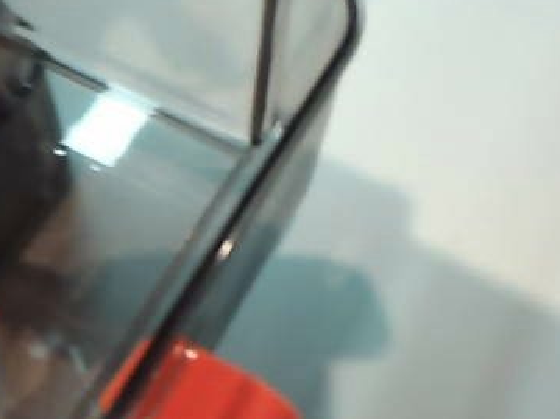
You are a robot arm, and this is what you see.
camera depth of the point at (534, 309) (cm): 19.1
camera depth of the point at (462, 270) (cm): 19.5
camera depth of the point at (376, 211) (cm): 20.2
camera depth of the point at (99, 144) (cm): 20.1
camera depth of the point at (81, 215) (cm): 19.0
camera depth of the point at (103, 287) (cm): 18.0
